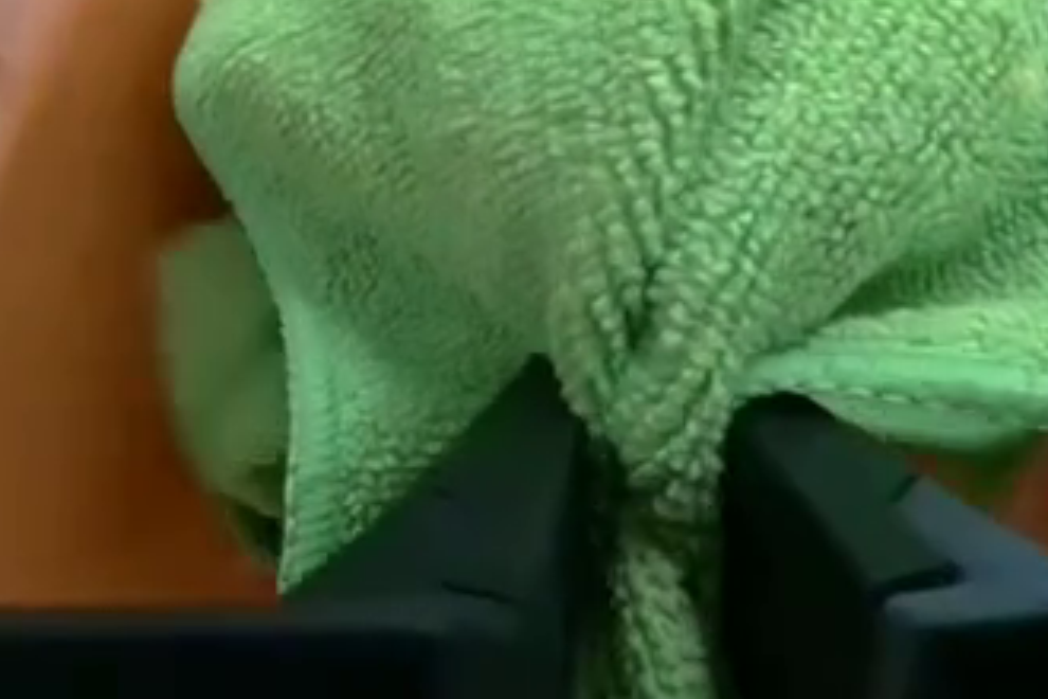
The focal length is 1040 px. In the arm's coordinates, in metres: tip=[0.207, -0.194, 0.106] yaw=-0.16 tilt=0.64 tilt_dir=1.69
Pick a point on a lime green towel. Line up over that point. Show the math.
Lime green towel: pixel (722, 119)
Spot straight below the gripper: (652, 391)
Gap right in the picture ≈ 0.010 m
Gap up in the picture ≈ 0.021 m
Picture right, in the arm's axes = (cos(yaw), sin(yaw)) = (cos(-0.16), sin(-0.16)) = (0.987, -0.159)
Picture up, in the arm's axes = (-sin(yaw), cos(yaw)) = (0.159, 0.987)
Move = gap right · picture right + gap up · picture up = 0.010 · (0.987, -0.159) + 0.021 · (0.159, 0.987) = (0.013, 0.019) m
Target = tip + move = (0.207, -0.194) + (0.013, 0.019) = (0.220, -0.175) m
Length of the move = √(0.013² + 0.019²) = 0.023 m
Lined up before moving (within 0.02 m)? 0.023 ≥ 0.02, so no
